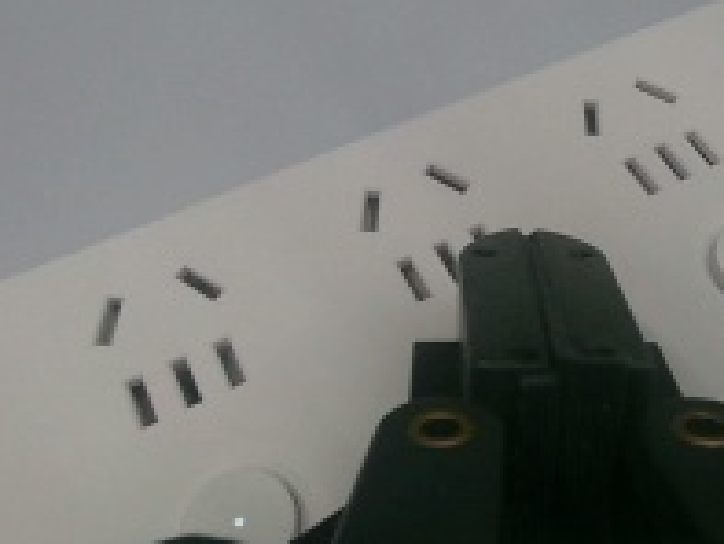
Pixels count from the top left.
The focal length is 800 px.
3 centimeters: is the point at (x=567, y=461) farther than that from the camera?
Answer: Yes
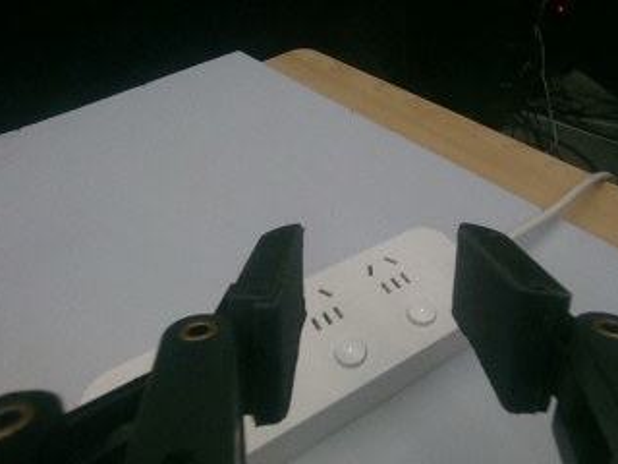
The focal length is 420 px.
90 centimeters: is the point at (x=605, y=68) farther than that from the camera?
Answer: Yes
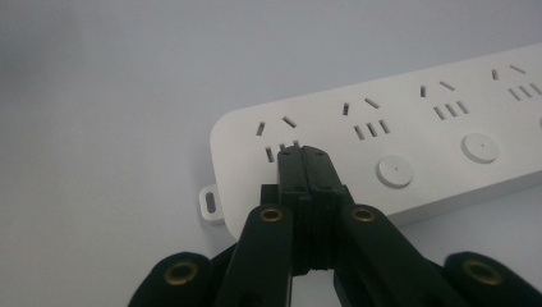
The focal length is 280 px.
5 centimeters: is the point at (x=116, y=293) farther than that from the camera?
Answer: Yes
